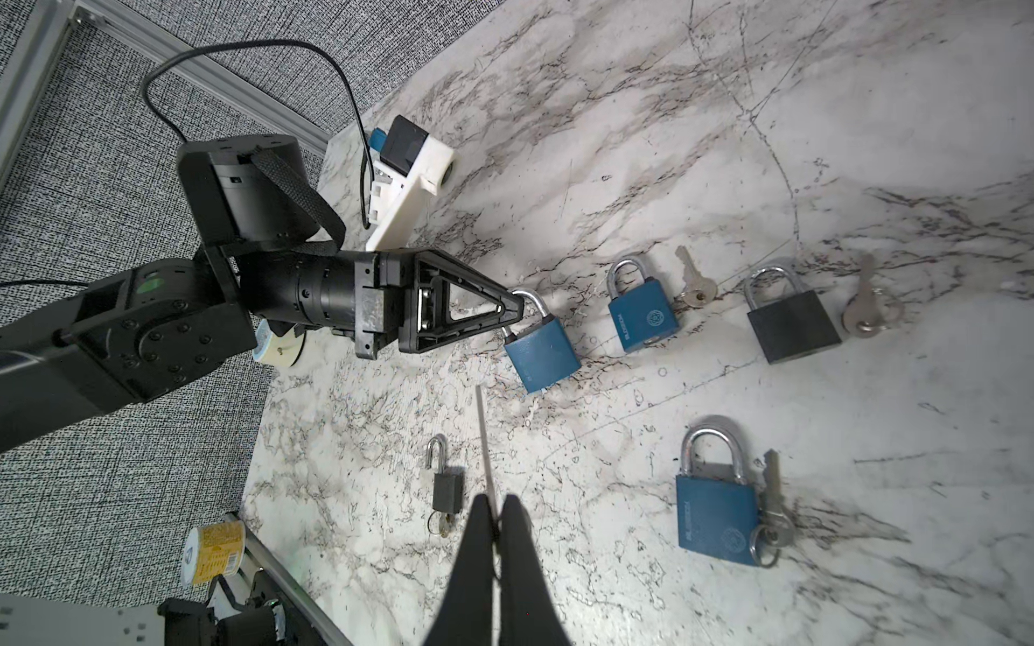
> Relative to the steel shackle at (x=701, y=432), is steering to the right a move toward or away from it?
Toward
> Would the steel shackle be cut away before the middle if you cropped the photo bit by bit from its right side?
Yes
